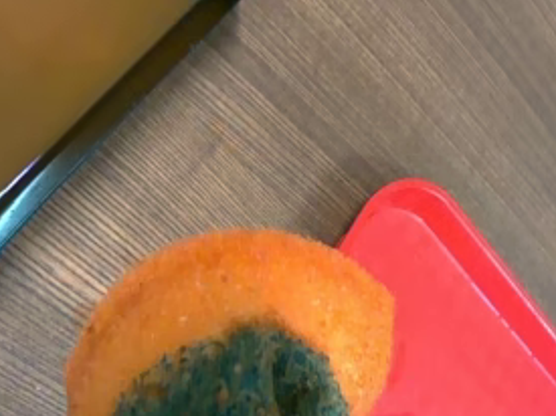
Which one's further back, point (457, 360) or point (1, 285)? Reply in plain English. Ranking point (457, 360) and point (1, 285) by depth, the farther comes out as point (457, 360).
Relative to the camera, is point (391, 229) nearer than point (89, 200)? no
What's the straight distance from point (249, 154) over to point (391, 229)? Reply in plain English. A straight line from point (249, 154) to point (391, 229) would be 93 millimetres long.
Is the separation between point (249, 154) and the camera under 670 millimetres? yes
depth of point (273, 61)
Reply in plain English. The estimated depth of point (273, 61) from the camera is 319 millimetres.
Can you tell how far point (5, 253) is from the camera? Reply in plain English. The z-distance from the camera to point (5, 253) is 242 millimetres.
